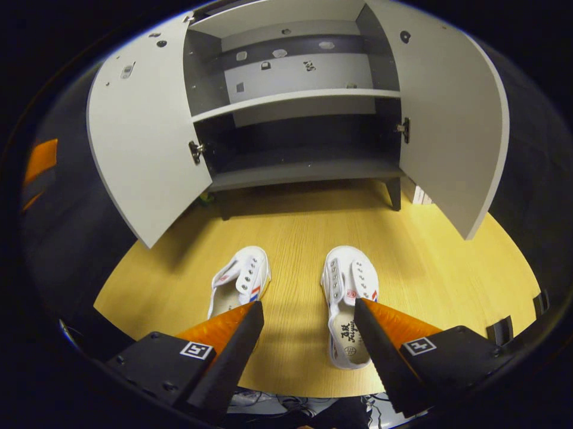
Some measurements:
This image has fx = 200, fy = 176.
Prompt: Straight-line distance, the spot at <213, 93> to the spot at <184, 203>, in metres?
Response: 0.405 metres

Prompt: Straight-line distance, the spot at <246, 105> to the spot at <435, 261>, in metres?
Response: 0.520 metres

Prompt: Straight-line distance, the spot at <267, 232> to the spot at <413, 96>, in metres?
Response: 0.454 metres

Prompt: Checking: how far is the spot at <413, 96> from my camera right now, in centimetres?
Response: 21.0 centimetres

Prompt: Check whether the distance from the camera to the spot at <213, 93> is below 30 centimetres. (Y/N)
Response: N

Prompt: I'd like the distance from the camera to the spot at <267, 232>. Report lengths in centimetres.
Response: 44.8 centimetres

